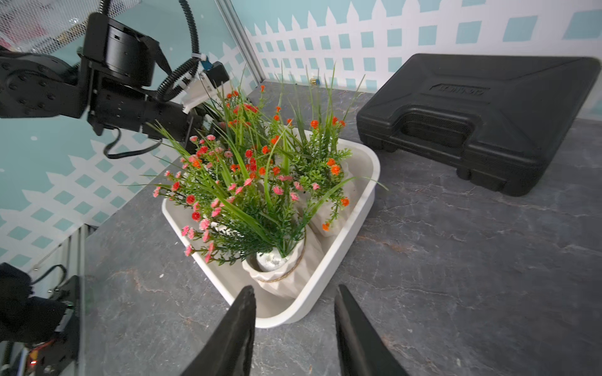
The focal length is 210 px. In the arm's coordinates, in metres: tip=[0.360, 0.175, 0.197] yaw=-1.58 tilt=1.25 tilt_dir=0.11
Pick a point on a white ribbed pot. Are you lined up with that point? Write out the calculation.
White ribbed pot: at (285, 281)
Spot straight below the gripper: (360, 359)
Offset right in the image ≈ -0.060 m
Offset up in the image ≈ 0.058 m
Image right, in the arm's axes = (cos(yaw), sin(yaw)) = (cos(-1.58), sin(-1.58)) = (-0.009, -1.000)
Image up, in the arm's axes = (-sin(yaw), cos(yaw)) = (1.000, -0.009)
Move = offset right * image right + offset up * image up = -0.060 * (-0.009, -1.000) + 0.058 * (1.000, -0.009) = (0.059, 0.059) m
Goal = tip + move = (0.360, 0.175) + (0.059, 0.059) = (0.419, 0.234) m
Length of the move = sqrt(0.059^2 + 0.059^2) = 0.083 m
Lined up (within 0.02 m)? 0.083 >= 0.02, so no
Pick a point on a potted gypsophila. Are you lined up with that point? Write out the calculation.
Potted gypsophila: at (243, 179)
Spot straight below the gripper: (360, 359)
Offset right in the image ≈ -0.069 m
Offset up in the image ≈ 0.122 m
Image right, in the arm's axes = (cos(yaw), sin(yaw)) = (cos(-1.58), sin(-1.58)) = (-0.009, -1.000)
Image up, in the arm's axes = (-sin(yaw), cos(yaw)) = (1.000, -0.009)
Move = offset right * image right + offset up * image up = -0.069 * (-0.009, -1.000) + 0.122 * (1.000, -0.009) = (0.123, 0.068) m
Goal = tip + move = (0.360, 0.175) + (0.123, 0.068) = (0.483, 0.243) m
Length of the move = sqrt(0.123^2 + 0.068^2) = 0.141 m
Lined up (within 0.02 m)? 0.141 >= 0.02, so no
